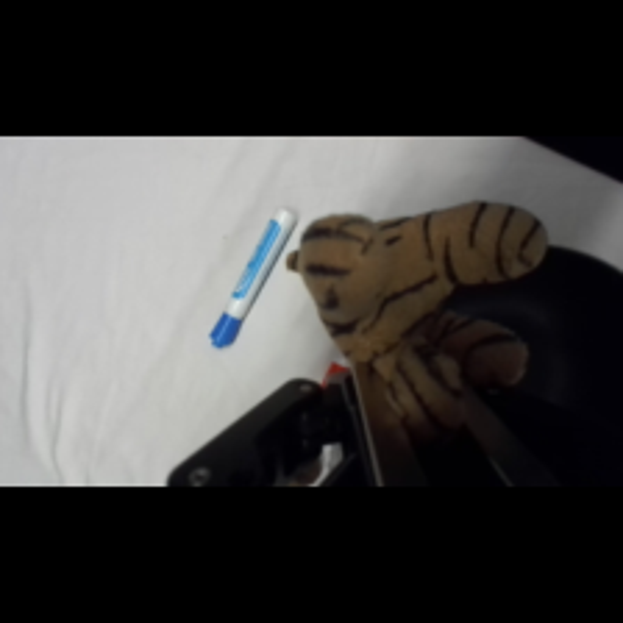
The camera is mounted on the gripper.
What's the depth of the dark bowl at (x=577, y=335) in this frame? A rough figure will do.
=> roughly 24 centimetres
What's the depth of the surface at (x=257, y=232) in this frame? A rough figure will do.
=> roughly 29 centimetres
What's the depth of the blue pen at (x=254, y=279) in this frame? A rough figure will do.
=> roughly 27 centimetres
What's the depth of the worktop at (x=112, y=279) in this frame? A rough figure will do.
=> roughly 30 centimetres
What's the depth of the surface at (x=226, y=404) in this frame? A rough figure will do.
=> roughly 29 centimetres
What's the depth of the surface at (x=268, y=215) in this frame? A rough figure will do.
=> roughly 29 centimetres
